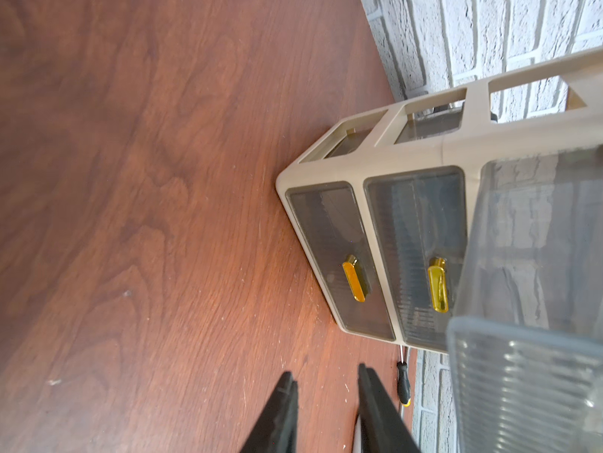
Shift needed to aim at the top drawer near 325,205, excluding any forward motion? Slide 0.005m left and 0.011m up.
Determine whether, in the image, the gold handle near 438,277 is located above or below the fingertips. The gold handle near 438,277 appears above the fingertips in the image.
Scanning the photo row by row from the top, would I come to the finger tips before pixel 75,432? Yes.
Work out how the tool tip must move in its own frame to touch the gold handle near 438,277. Move the gripper 0.083m right, 0.029m down and 0.097m forward.
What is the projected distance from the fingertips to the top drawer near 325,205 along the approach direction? Something like 0.136m.
